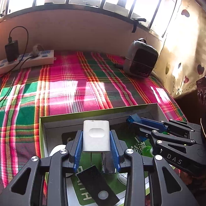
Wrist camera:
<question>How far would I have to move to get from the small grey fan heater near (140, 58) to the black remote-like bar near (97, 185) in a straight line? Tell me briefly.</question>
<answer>34.6 cm</answer>
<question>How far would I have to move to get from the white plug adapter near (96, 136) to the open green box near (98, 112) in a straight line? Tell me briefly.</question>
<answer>5.1 cm</answer>
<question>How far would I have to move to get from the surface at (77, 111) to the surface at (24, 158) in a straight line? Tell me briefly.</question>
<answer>13.0 cm</answer>
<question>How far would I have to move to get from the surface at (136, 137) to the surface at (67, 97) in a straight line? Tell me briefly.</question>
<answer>15.4 cm</answer>
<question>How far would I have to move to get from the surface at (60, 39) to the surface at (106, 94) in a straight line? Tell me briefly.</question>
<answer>31.5 cm</answer>
